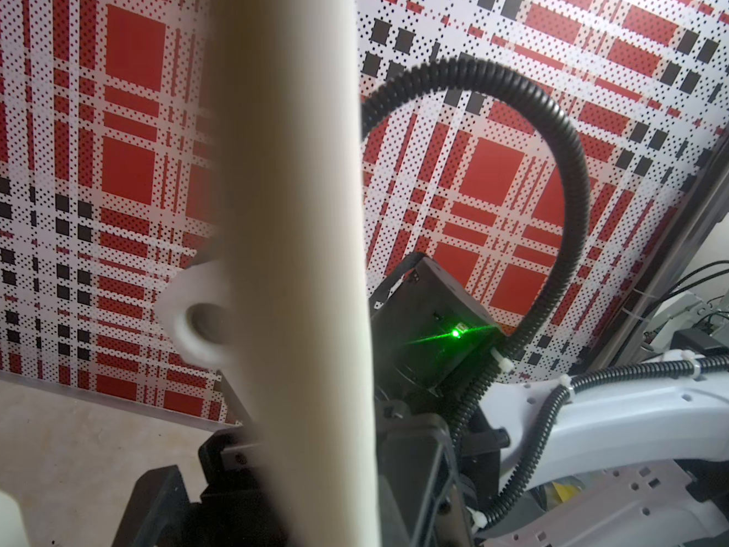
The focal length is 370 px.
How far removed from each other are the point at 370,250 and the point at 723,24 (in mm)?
498

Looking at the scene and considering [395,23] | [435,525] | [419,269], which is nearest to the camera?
[435,525]

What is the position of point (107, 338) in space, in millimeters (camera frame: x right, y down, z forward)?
(-419, 100, 581)

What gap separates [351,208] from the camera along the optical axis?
2.63 inches

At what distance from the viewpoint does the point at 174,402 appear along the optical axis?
63.0 cm

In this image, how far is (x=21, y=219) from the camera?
50.7cm

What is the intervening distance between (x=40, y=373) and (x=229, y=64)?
77.6cm

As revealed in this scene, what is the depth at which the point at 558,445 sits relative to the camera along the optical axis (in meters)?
0.255

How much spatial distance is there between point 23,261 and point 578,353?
89.3cm

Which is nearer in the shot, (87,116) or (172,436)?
(87,116)

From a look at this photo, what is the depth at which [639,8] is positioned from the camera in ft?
1.524

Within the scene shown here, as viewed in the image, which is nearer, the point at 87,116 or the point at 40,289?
the point at 87,116

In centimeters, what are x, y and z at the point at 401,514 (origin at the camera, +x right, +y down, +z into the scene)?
(1.0, 6.3, 10.2)

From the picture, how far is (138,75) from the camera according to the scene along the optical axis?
0.452 m

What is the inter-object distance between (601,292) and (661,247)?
9.7 centimetres

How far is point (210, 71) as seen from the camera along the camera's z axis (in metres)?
0.062

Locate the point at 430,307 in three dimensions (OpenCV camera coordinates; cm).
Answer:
(3.6, 1.7, 20.2)

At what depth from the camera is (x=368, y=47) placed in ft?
1.503

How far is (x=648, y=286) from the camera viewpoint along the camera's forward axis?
0.585 m

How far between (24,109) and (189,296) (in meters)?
0.540

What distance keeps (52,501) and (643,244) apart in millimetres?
859

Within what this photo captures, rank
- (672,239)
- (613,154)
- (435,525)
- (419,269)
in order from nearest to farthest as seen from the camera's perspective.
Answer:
1. (435,525)
2. (419,269)
3. (613,154)
4. (672,239)

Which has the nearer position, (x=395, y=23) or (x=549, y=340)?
(x=395, y=23)
